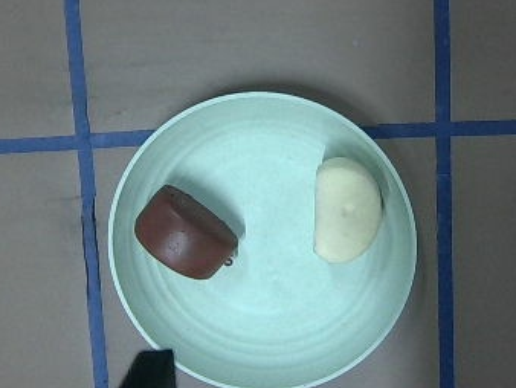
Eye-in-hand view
am I lined up on the plate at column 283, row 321 to within 50 mm
Answer: no
If the gripper moves 520 mm in the direction it points, is it still short of the plate, or not?
Answer: no
